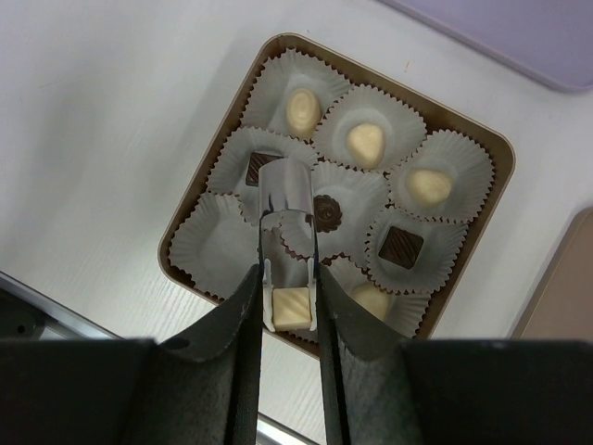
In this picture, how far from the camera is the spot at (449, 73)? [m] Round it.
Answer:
The spot at (449, 73) sits about 0.29 m away.
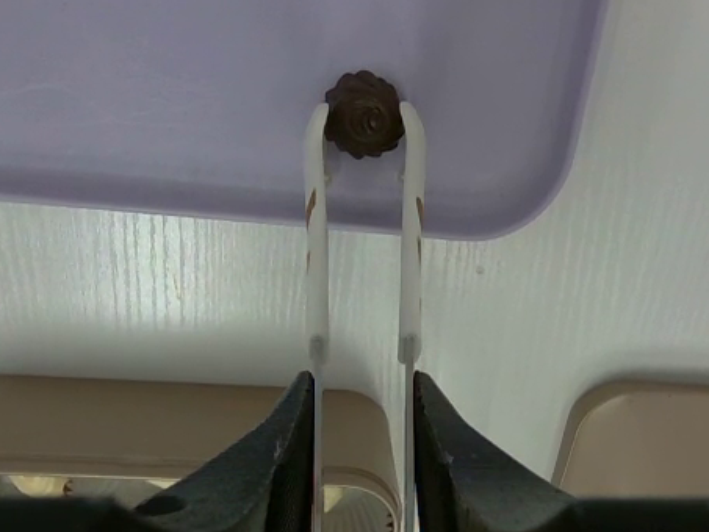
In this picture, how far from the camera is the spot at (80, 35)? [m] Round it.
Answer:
The spot at (80, 35) sits about 0.21 m away.
